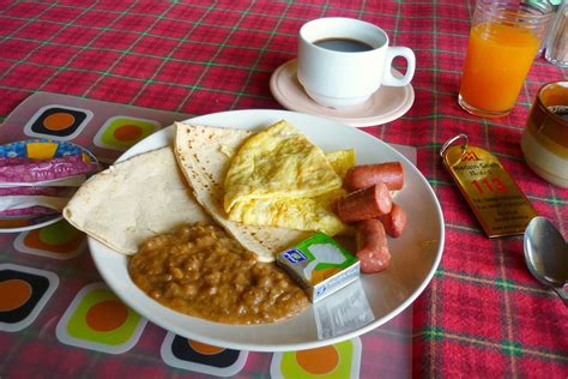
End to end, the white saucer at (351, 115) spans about 14 cm.
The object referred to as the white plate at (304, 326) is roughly 24 cm long.
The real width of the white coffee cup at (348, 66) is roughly 8 cm.
